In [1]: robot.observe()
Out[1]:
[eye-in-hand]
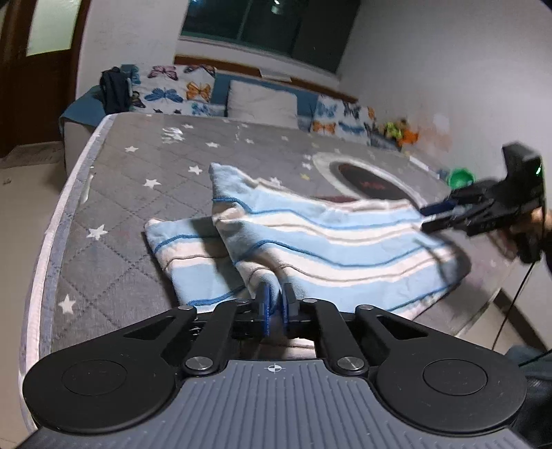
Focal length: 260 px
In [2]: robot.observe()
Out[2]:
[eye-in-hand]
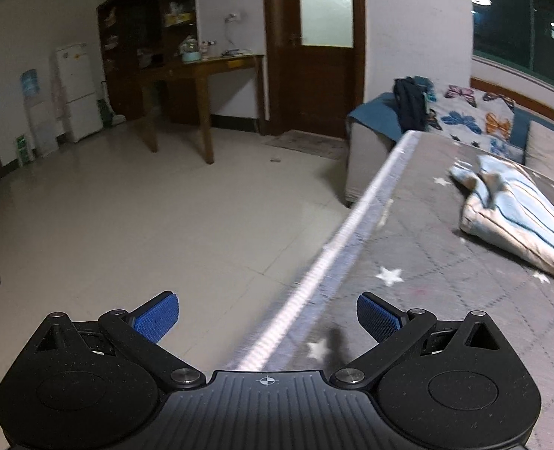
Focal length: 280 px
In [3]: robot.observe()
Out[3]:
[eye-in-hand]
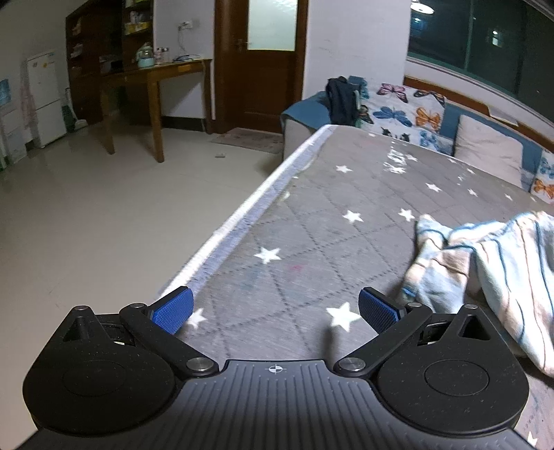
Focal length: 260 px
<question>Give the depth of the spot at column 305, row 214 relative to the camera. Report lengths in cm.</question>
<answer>28.6 cm.</answer>
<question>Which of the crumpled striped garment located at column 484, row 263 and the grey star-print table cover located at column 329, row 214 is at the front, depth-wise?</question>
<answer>The crumpled striped garment.</answer>
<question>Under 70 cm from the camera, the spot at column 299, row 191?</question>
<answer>Yes.</answer>
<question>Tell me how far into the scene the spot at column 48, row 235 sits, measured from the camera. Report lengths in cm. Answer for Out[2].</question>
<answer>134.0 cm.</answer>
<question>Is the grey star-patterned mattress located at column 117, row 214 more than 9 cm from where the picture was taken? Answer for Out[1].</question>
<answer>Yes.</answer>
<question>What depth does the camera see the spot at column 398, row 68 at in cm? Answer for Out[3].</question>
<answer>148.0 cm.</answer>
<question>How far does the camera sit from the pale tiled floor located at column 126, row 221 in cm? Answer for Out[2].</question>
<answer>144.2 cm.</answer>
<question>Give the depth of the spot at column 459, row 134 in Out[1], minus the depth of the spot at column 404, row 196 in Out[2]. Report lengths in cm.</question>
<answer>135.0 cm.</answer>
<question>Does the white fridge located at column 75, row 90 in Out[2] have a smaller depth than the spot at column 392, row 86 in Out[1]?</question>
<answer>No.</answer>
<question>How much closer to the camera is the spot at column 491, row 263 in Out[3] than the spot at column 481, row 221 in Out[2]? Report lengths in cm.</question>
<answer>6.6 cm.</answer>
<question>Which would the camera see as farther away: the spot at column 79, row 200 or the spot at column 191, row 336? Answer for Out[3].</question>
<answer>The spot at column 79, row 200.</answer>
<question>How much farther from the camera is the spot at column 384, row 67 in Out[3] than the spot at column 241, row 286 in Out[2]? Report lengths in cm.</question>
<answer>45.7 cm.</answer>
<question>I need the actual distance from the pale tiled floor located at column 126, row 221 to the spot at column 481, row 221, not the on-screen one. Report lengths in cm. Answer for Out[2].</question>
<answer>161.7 cm.</answer>
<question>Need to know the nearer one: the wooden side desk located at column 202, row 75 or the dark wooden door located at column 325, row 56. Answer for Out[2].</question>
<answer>The wooden side desk.</answer>
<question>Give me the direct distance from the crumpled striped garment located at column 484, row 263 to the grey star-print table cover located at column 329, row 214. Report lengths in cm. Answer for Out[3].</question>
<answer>17.6 cm.</answer>
